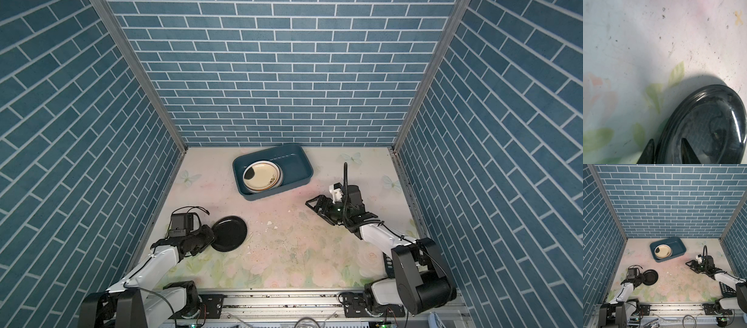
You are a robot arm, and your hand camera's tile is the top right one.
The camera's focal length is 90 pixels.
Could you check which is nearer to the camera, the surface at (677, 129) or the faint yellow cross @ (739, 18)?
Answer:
the surface at (677, 129)
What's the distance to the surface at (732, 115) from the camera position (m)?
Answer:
0.130m
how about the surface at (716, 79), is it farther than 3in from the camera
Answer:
yes
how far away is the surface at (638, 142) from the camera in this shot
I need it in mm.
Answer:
86mm
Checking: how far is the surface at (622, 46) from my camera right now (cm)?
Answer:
8.3cm
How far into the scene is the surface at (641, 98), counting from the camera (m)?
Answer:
0.088m
